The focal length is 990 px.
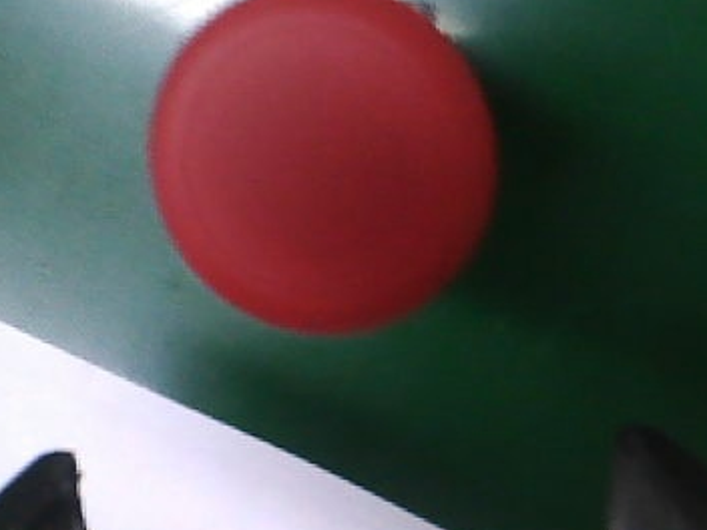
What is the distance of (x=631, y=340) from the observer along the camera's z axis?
0.603ft

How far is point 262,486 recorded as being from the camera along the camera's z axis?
0.267 m

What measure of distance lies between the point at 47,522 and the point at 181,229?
3.6 cm

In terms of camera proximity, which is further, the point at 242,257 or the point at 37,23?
the point at 37,23

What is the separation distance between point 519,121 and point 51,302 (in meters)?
0.094

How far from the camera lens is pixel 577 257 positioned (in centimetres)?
18.2

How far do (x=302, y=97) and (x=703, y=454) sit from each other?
118 millimetres

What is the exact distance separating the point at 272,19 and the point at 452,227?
3.1cm

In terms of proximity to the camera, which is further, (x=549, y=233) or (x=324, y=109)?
(x=549, y=233)

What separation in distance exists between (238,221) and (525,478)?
10.0 centimetres

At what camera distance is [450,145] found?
0.110m

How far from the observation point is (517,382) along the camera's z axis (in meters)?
0.186

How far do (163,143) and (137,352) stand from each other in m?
0.084

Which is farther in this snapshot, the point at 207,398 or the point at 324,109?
the point at 207,398

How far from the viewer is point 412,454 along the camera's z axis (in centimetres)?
19.0

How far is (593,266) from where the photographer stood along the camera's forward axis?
7.16 inches

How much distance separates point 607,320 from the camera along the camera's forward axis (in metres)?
0.183

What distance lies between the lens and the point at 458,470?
19.0 cm

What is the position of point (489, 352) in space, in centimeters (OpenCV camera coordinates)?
(2.5, 1.6, 18.6)

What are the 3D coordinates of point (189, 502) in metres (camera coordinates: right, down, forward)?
(-0.044, 0.065, 0.269)

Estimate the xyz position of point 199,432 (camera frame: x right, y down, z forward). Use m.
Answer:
(-0.041, 0.045, 0.266)
